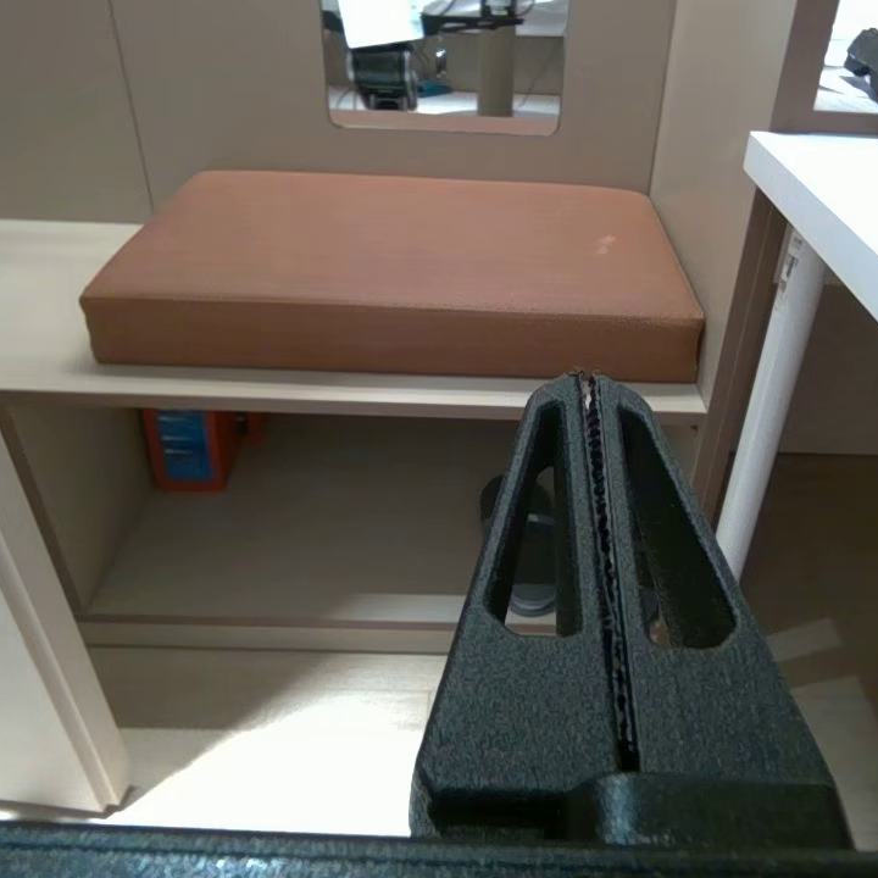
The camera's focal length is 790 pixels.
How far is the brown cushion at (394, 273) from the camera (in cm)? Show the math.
Physical size ≈ 69.1 cm
Edges: (106, 264), (689, 284)
Size in the image = sqrt((689 - 106)^2 + (284 - 264)^2) = 583 px
Depth = focal length * physical size / size in the image = 790 * 69.1 / 583 = 93.6 cm
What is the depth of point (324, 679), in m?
1.086
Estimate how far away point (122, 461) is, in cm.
117.0
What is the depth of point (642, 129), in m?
1.201
